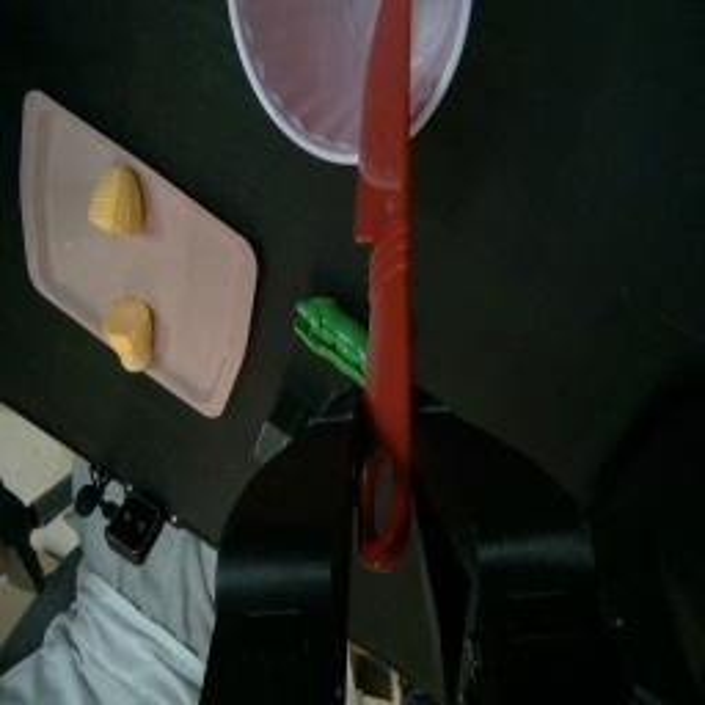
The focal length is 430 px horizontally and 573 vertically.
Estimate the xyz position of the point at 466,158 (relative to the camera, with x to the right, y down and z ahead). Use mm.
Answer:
(73, -94, 274)

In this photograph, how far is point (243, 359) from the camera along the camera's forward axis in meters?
0.382

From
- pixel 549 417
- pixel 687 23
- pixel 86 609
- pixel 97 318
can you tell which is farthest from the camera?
pixel 86 609

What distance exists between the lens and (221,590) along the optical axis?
0.071 metres

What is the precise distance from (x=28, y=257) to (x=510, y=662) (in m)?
0.491

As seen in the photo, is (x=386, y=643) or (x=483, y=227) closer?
(x=483, y=227)

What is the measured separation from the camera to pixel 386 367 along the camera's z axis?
0.115 m

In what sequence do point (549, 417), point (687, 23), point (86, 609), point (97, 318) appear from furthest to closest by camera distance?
1. point (86, 609)
2. point (97, 318)
3. point (549, 417)
4. point (687, 23)

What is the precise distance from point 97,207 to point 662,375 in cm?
41.2

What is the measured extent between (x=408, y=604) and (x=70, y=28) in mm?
477

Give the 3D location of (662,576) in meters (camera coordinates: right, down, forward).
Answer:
(0.206, 0.111, 0.284)

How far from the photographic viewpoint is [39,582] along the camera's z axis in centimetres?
83.1

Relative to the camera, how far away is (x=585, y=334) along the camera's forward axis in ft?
0.949

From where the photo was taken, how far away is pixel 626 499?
328 millimetres

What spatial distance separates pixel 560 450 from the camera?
0.325 metres

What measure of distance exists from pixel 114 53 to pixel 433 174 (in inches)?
9.85

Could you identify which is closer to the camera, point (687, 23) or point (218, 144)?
point (687, 23)

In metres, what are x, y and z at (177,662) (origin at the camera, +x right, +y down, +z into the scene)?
(-0.301, 0.399, 0.740)

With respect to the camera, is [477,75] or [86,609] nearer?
[477,75]

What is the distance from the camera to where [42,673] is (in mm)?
745

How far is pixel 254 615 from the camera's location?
2.80 inches

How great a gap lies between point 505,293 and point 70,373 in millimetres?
451

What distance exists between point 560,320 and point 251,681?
27.9 centimetres
